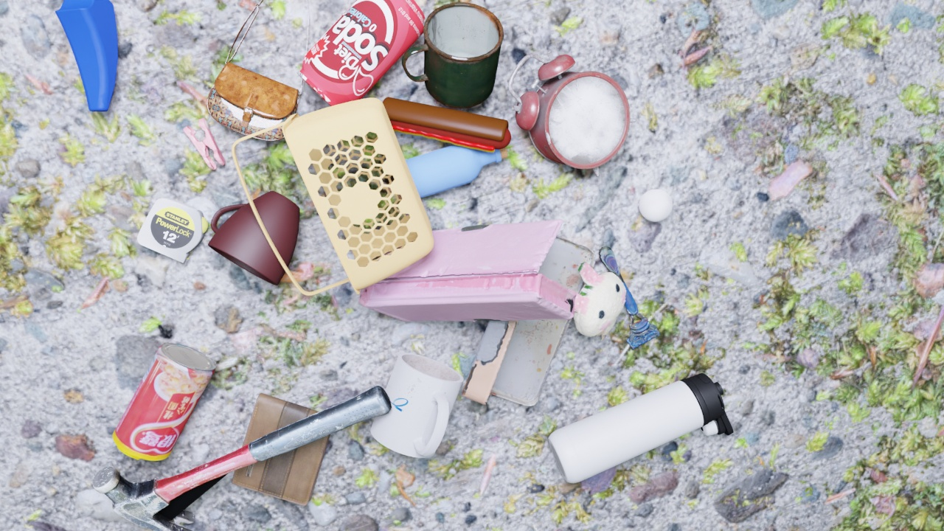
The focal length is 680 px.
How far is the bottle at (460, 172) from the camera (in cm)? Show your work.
Endpoints: (413, 179), (501, 151)
Actual size ≈ 10.9 cm
Size in the image = √((501 − 413)² + (179 − 151)²) = 92 px
Distance = focal length × actual size / size in the image = 680 × 10.9 / 92 = 80.6 cm
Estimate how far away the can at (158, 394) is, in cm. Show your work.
Endpoints: (192, 348), (134, 458)
Actual size ≈ 14.3 cm
Size in the image = √((192 − 134)² + (458 − 348)²) = 124 px
Distance = focal length × actual size / size in the image = 680 × 14.3 / 124 = 78.4 cm
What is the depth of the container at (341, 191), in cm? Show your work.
Endpoints: (296, 116), (365, 288)
Actual size ≈ 19.4 cm
Size in the image = √((365 − 296)² + (288 − 116)²) = 185 px
Distance = focal length × actual size / size in the image = 680 × 19.4 / 185 = 71.3 cm
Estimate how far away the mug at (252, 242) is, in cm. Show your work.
Endpoints: (215, 212), (293, 252)
Actual size ≈ 10.0 cm
Size in the image = √((293 − 215)² + (252 − 212)²) = 88 px
Distance = focal length × actual size / size in the image = 680 × 10.0 / 88 = 77.3 cm
